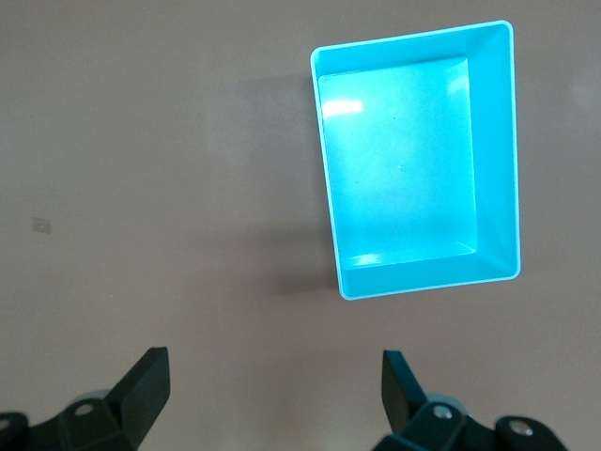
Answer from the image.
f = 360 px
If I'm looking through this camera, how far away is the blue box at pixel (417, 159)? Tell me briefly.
Looks like 0.548 meters.
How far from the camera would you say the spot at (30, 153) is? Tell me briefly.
Roughly 0.551 meters.
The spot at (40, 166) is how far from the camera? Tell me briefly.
Depth: 0.554 meters.
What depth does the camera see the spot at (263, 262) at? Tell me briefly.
Approximately 0.577 meters.
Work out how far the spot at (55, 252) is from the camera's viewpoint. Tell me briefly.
0.576 meters.
